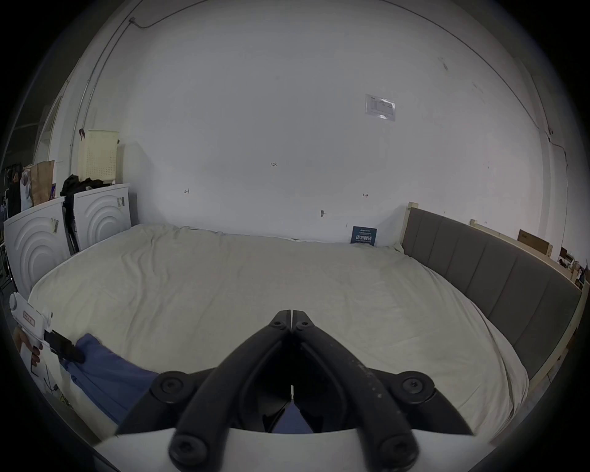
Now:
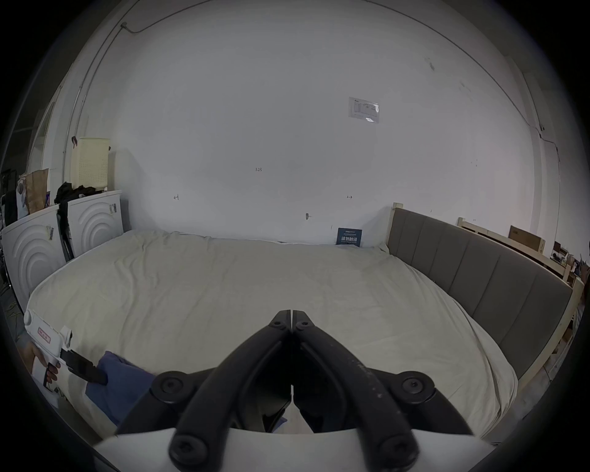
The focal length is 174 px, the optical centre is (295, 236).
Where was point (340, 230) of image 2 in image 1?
[355, 228]
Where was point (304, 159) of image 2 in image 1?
[320, 155]
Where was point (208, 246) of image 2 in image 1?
[220, 242]
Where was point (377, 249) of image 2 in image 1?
[391, 249]
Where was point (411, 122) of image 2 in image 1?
[426, 122]
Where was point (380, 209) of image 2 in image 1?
[395, 208]
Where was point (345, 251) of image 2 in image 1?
[361, 250]
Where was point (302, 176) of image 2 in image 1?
[318, 172]
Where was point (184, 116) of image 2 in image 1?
[196, 108]
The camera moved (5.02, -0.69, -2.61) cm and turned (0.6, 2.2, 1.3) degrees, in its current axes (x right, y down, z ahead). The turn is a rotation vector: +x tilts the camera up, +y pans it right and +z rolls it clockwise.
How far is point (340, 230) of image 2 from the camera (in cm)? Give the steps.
In image 1: (355, 228)
Lens distortion: small
With the camera's turn undone = (355, 228) rotated by (-0.6, -2.2, -1.3) degrees = (347, 229)
Shift in x = 347 − 340 = 7 px, too small to triangulate
Depth ≈ 117.6 cm
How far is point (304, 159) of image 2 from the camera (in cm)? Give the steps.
In image 1: (320, 155)
Lens distortion: too large to triangulate
Depth ≈ 104.5 cm
